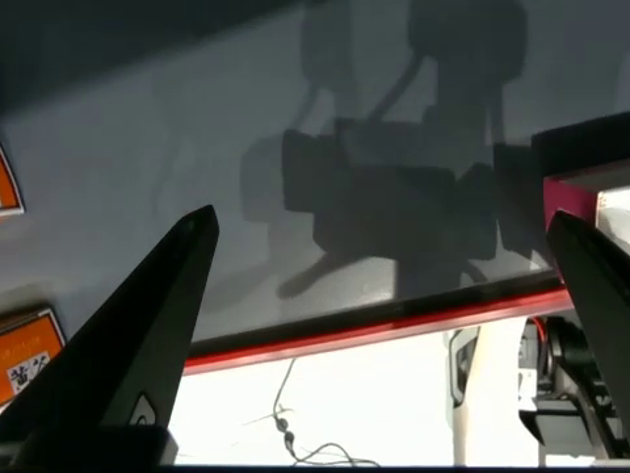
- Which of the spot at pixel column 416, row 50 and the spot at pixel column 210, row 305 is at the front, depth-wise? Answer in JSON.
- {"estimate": "spot at pixel column 416, row 50"}
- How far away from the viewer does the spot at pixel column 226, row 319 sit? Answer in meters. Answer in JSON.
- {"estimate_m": 0.215}
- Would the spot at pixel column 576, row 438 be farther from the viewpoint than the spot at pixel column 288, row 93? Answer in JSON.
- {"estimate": true}
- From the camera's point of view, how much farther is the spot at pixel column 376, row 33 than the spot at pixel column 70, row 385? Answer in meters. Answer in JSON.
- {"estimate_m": 0.103}
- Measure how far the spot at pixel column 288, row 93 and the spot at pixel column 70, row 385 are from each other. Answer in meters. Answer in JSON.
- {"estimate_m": 0.149}
